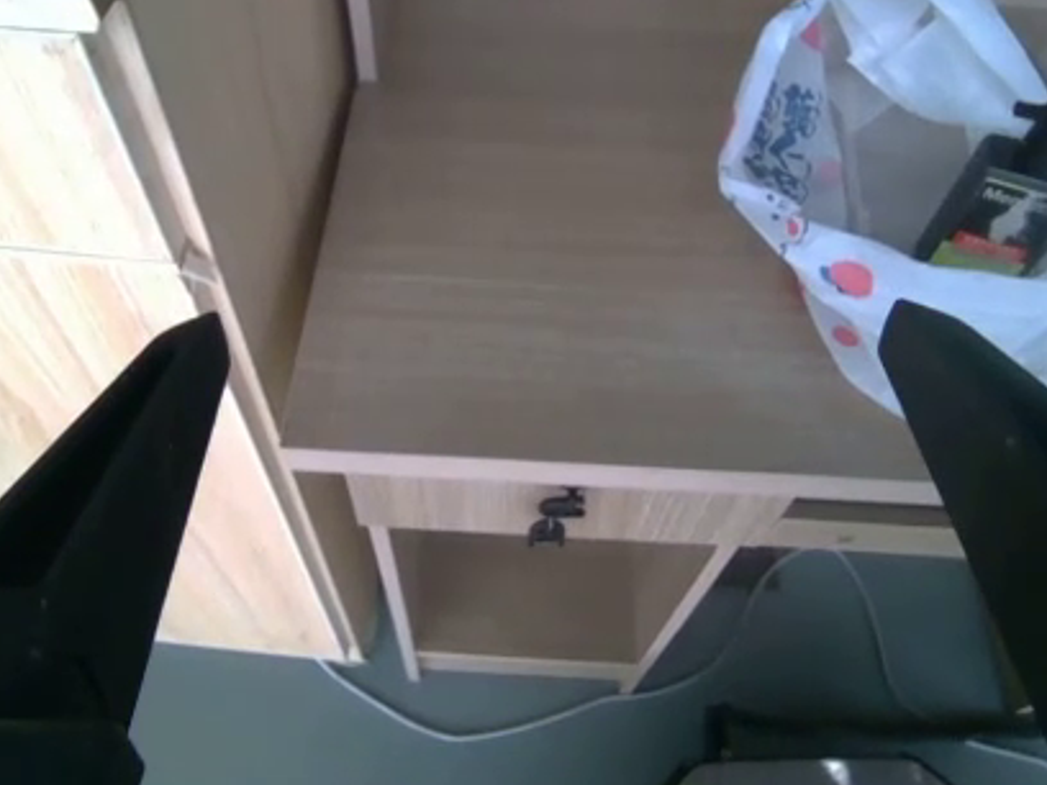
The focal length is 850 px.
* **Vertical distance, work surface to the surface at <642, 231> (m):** 0.00
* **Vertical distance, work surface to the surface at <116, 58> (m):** 0.22
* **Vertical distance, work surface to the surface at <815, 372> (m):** 0.00
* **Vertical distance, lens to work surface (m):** 0.44
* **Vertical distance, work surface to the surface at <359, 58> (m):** 0.02
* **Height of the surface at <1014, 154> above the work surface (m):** 0.10
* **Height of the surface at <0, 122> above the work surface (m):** 0.19
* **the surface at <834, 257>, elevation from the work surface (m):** 0.08
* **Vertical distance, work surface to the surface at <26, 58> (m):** 0.23
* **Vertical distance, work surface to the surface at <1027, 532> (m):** 0.35
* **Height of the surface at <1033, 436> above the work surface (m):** 0.35
